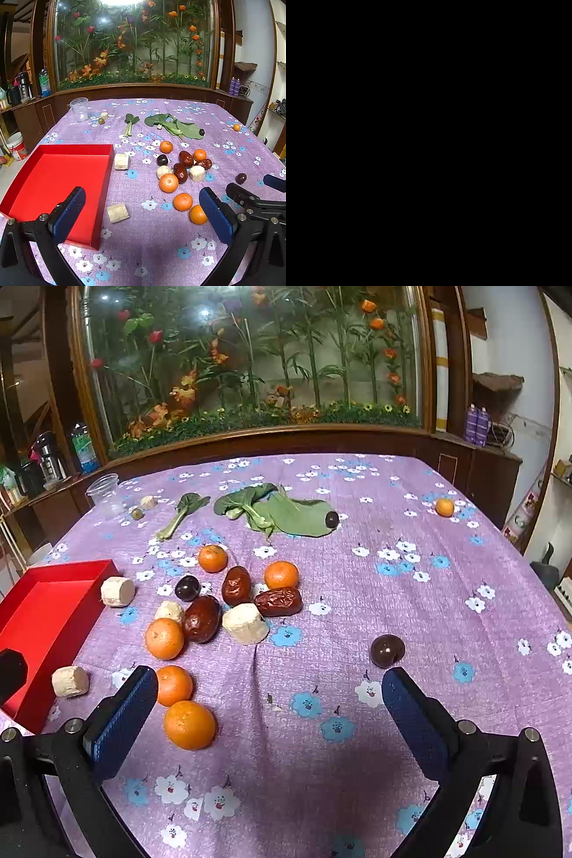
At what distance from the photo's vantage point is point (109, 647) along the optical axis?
0.742 ft

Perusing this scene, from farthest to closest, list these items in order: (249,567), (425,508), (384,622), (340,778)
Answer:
1. (425,508)
2. (249,567)
3. (384,622)
4. (340,778)

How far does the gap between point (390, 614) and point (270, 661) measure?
12.1 centimetres

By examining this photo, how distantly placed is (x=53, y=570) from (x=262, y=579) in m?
0.347

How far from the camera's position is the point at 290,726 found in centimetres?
16.7

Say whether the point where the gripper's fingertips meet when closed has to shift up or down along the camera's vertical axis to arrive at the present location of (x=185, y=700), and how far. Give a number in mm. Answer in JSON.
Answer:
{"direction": "down", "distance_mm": 45}

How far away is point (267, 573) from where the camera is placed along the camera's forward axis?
0.266 m

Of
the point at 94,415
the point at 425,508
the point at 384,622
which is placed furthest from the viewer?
the point at 94,415

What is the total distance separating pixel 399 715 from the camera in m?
0.086

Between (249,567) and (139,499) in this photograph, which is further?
(139,499)

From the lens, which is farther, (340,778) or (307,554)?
(307,554)

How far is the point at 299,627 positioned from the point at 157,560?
8.59 inches

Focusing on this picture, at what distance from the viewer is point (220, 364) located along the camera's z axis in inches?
39.16

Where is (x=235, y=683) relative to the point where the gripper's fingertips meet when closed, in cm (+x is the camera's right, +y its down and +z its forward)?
(-3.2, 4.2, 6.8)

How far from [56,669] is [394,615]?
343 millimetres

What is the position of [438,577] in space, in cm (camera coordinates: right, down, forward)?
(17.5, 0.4, 27.4)

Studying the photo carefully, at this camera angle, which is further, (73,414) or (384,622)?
(73,414)

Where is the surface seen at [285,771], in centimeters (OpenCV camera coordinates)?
(0.2, 12.9, 14.1)

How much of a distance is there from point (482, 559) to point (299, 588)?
25.5cm

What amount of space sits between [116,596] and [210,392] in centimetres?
126.0

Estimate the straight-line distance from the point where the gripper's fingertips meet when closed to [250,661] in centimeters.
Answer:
8.9

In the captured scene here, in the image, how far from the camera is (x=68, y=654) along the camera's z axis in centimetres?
20.4

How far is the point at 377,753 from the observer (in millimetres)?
145

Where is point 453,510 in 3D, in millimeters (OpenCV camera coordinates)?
(275, -105, 375)

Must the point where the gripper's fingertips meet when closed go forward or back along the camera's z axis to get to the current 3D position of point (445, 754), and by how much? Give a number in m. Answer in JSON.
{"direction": "back", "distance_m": 0.074}

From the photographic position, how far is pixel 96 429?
1067mm

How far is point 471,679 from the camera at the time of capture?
0.176 meters
